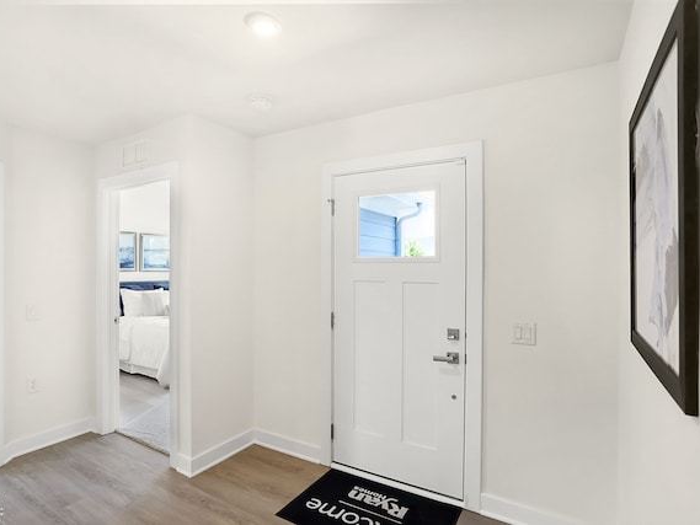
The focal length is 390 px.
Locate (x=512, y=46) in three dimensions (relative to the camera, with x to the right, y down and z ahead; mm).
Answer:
(743, -993, 1808)

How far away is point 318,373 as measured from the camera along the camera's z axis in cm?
280

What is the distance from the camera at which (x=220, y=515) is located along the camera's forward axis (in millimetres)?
2177

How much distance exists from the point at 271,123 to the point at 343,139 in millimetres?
547

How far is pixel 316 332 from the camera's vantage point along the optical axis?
2813 mm

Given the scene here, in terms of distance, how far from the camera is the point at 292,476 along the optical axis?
8.53 ft

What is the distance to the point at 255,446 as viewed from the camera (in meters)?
3.02

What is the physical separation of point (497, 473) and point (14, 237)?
11.8 feet

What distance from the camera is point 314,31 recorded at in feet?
5.51

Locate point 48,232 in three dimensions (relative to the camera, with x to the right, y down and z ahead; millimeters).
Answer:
(-2361, -232, 3000)

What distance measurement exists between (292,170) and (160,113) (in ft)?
3.11

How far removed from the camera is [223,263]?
2.84 metres

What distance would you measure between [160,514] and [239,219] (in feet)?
6.35

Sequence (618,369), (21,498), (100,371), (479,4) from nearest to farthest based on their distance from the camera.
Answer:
(479,4), (618,369), (21,498), (100,371)

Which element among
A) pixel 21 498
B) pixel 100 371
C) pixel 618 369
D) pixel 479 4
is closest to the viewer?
pixel 479 4

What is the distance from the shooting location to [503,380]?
2.19 metres

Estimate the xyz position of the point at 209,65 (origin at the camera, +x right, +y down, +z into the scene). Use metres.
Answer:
(-0.71, -1.00, 1.96)

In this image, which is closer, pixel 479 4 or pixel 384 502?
pixel 479 4

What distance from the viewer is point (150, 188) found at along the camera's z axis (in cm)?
588

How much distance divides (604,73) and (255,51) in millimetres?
1702

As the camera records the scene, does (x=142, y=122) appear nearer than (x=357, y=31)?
No

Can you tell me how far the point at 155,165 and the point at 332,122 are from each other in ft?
4.31

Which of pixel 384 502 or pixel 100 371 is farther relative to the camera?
pixel 100 371
